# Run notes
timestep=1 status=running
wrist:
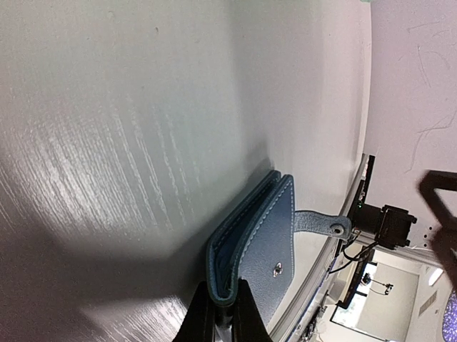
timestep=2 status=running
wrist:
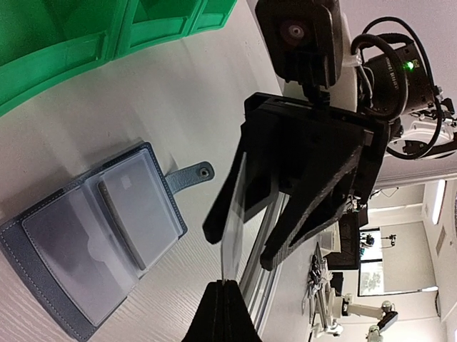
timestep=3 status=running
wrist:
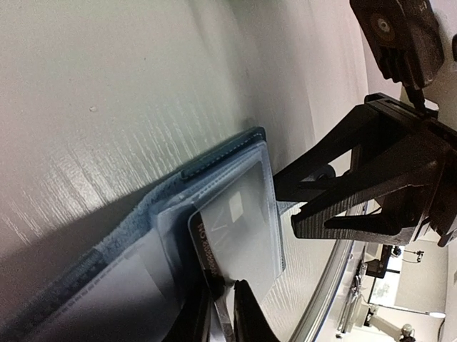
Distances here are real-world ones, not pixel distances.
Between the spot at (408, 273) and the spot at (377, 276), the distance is 331 cm.
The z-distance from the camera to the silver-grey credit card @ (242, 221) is 11 cm.
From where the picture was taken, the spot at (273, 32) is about 13 cm away.
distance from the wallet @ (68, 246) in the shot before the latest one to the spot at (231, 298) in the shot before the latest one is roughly 13 cm
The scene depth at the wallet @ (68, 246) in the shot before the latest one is 14 cm.
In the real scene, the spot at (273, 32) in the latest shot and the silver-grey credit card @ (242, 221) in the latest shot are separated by 12 cm, point to point.
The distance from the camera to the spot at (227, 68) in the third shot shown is 10 cm.
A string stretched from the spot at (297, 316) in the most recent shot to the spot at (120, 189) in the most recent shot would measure 27 cm.
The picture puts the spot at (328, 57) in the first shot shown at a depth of 16 cm.
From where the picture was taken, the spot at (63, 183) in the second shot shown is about 15 cm away.
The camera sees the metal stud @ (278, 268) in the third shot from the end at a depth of 13 cm.
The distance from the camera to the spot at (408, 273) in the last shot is 338 cm.
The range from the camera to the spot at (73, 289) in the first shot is 5 cm.
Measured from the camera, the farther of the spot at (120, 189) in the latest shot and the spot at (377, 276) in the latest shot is the spot at (377, 276) in the latest shot.
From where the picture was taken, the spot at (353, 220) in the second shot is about 175 cm away.
